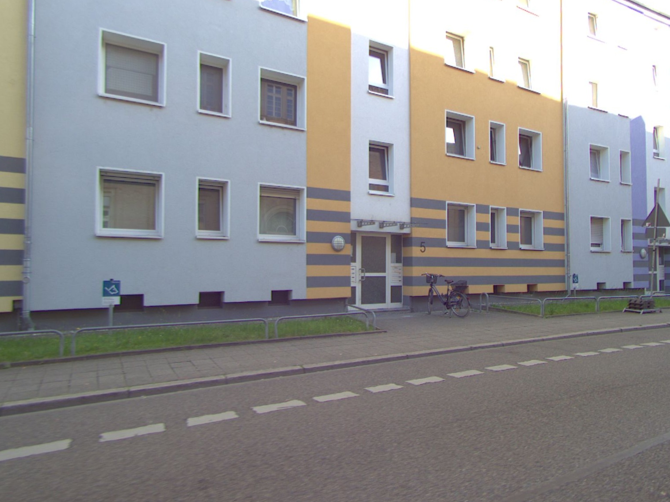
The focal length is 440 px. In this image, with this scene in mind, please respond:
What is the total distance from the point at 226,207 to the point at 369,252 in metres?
4.37

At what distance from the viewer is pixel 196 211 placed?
406 inches

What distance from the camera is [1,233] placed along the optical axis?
8252mm

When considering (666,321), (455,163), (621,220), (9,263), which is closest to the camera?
(9,263)

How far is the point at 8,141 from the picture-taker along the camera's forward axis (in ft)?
27.3

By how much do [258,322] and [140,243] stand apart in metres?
2.95

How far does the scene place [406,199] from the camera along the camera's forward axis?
504 inches

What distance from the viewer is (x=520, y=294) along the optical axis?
15.2 meters

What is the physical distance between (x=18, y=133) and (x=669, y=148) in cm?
2411

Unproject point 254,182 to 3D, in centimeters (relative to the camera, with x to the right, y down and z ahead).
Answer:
(-193, -158, 1053)

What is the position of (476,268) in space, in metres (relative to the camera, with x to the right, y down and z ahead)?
(4.59, 0.53, 13.99)

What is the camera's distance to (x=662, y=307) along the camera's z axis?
13.7 m

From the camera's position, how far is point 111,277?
9.08 meters

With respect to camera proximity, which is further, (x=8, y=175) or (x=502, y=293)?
(x=502, y=293)

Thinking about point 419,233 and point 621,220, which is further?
point 621,220

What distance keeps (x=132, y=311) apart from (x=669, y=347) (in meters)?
10.4

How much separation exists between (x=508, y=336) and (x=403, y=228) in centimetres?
489

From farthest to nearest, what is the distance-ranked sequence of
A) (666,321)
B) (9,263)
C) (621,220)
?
(621,220)
(666,321)
(9,263)

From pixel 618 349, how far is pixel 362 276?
6.63m

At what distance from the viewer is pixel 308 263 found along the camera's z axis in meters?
11.1

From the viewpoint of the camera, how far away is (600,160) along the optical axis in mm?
17530

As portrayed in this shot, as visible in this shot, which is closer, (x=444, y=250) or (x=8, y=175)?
(x=8, y=175)

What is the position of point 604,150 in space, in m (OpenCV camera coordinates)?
(11.03, -3.94, 17.47)
